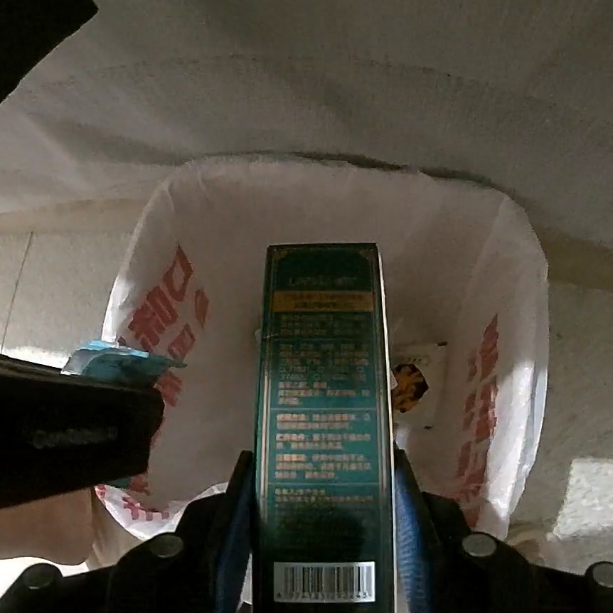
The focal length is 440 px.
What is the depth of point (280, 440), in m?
0.11
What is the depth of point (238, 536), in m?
0.09
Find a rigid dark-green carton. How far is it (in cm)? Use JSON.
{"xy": [322, 441], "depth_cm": 11.0}
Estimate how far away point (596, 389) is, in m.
0.39
